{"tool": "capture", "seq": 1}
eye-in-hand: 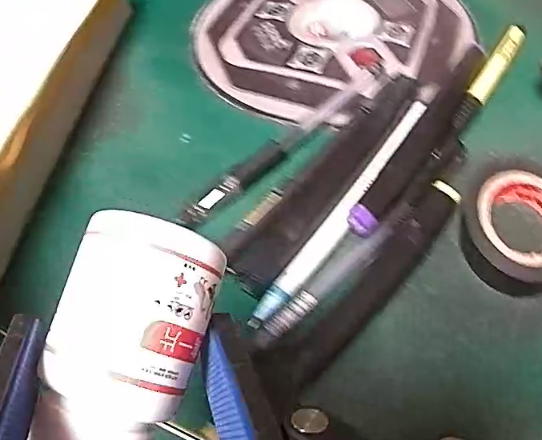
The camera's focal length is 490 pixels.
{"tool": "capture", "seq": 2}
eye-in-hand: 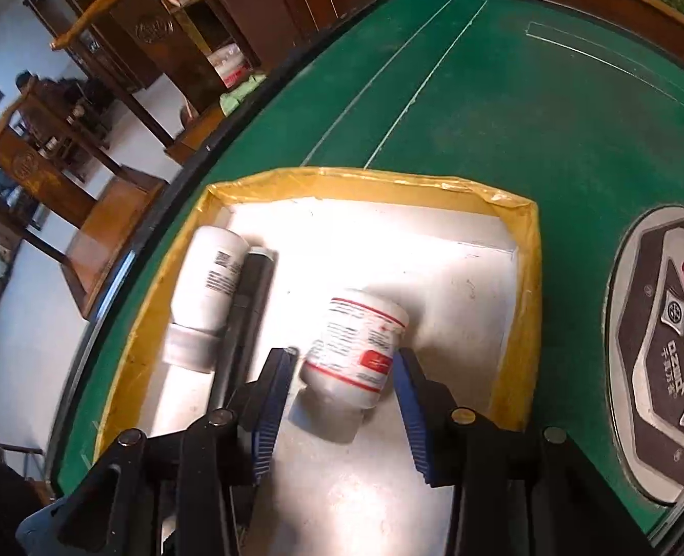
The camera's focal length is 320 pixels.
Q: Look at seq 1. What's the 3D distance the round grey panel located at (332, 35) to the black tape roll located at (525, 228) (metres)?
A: 0.170 m
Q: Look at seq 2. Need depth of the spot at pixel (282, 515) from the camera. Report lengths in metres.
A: 0.125 m
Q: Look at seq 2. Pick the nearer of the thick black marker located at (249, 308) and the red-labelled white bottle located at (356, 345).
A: The red-labelled white bottle
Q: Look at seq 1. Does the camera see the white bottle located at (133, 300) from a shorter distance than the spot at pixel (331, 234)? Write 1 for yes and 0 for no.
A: 1
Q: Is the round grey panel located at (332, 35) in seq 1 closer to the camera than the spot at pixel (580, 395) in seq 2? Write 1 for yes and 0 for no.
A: 0
